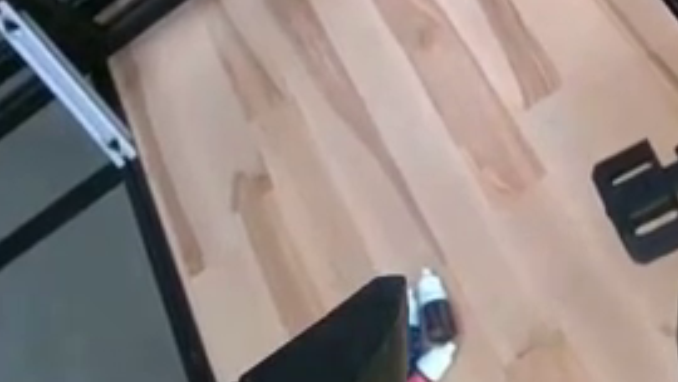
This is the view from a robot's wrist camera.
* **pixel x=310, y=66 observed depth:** 0.649 m.
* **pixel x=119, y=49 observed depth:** 0.759 m.
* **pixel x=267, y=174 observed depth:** 0.634 m.
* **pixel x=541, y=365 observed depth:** 0.485 m.
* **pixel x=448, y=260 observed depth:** 0.538 m.
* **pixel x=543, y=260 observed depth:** 0.504 m.
